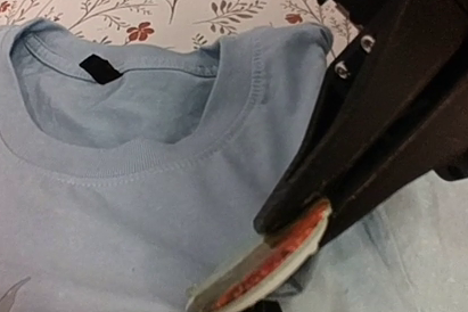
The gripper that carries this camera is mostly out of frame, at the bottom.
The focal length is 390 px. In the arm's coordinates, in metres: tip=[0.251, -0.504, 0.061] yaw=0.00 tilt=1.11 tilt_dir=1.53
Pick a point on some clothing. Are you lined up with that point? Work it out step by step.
Clothing: pixel (63, 204)
Spot straight below the gripper: (252, 311)
Gap right in the picture ≈ -0.083 m
Gap up in the picture ≈ 0.050 m
Picture right, in the arm's axes = (cos(yaw), sin(yaw)) = (cos(0.00), sin(0.00)) = (1.000, 0.000)
Picture up, in the arm's axes = (-sin(yaw), cos(yaw)) = (0.000, 1.000)
Move = gap right × picture right + gap up × picture up = -0.083 × (1.000, 0.000) + 0.050 × (0.000, 1.000) = (-0.083, 0.050) m
Goal = tip + move = (0.251, -0.504) + (-0.083, 0.050) = (0.168, -0.454) m
Length of the move = √((-0.083)² + 0.050²) = 0.097 m
Lined up (within 0.02 m)? 0.097 ≥ 0.02, so no
